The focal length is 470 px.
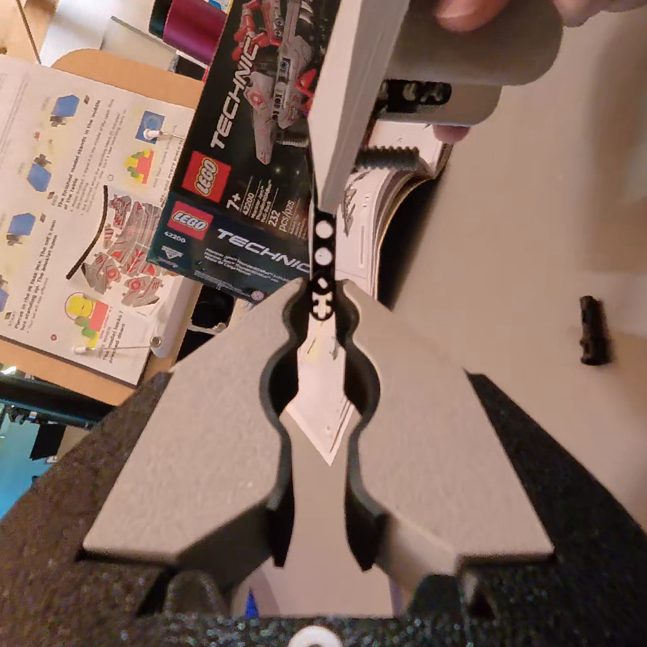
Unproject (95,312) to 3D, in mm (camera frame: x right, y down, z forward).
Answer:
(-231, -9, 473)

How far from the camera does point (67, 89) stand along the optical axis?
0.50 metres

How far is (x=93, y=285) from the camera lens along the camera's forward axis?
0.47 meters

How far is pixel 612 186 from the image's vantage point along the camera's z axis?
0.17 m

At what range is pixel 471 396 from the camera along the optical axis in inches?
3.57

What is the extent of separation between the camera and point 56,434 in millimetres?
3259

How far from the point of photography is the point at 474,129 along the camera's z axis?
26.8 cm

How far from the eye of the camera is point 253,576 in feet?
1.12

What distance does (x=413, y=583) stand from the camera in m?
0.07

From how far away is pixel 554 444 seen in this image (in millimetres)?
82
